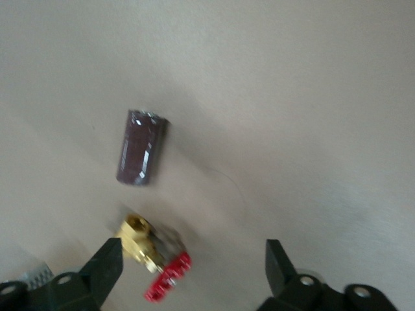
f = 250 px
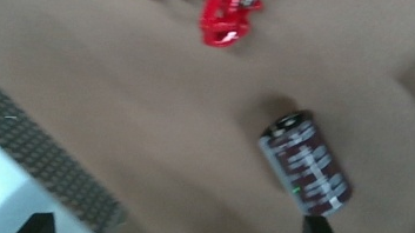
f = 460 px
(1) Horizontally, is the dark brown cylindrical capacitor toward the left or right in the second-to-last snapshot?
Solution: Left
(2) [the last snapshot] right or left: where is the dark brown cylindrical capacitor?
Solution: Right
